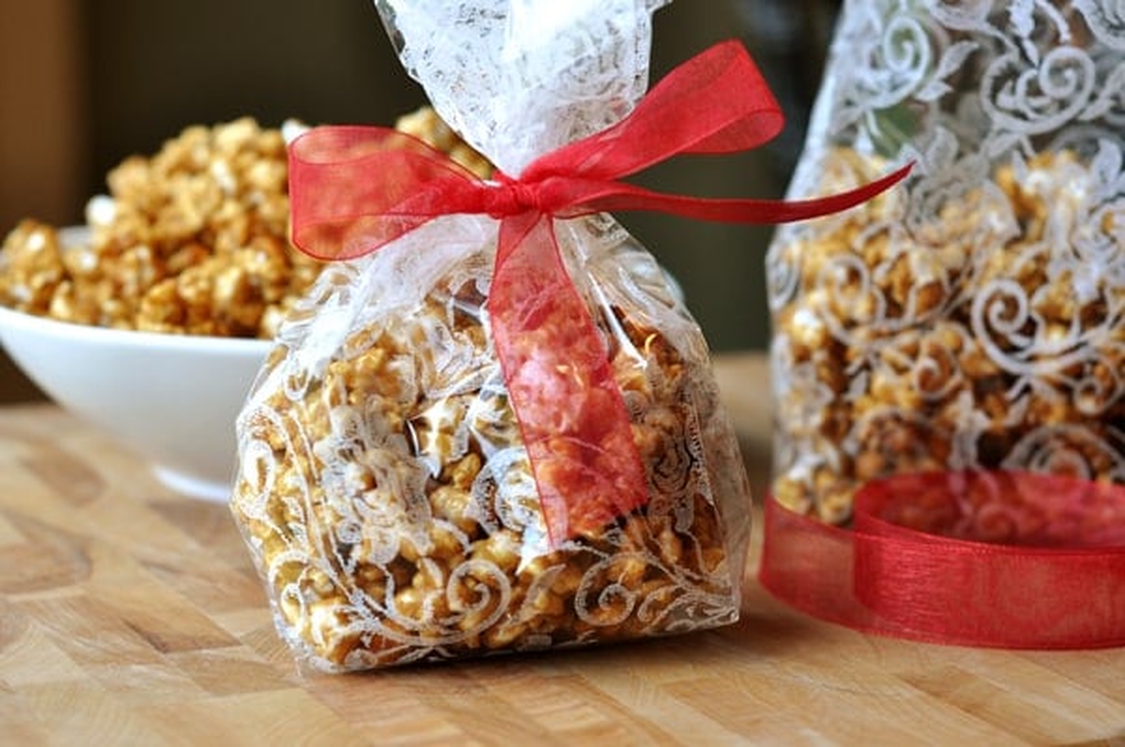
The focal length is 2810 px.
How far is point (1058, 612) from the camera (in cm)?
69.7
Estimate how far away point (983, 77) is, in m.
0.774
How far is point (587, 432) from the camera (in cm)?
66.5
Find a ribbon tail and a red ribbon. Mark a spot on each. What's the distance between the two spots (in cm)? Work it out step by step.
Ribbon tail: at (709, 205), depth ≈ 68.6 cm
Red ribbon: at (531, 267), depth ≈ 67.8 cm
Gap across the image ≈ 4.6 cm
Depth gap = 68.6 − 67.8 = 0.8 cm
Total distance = √(gap across the image² + depth gap²) = √(4.6² + 0.8²) = 4.7 cm
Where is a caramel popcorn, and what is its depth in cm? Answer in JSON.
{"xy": [462, 498], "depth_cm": 66.3}
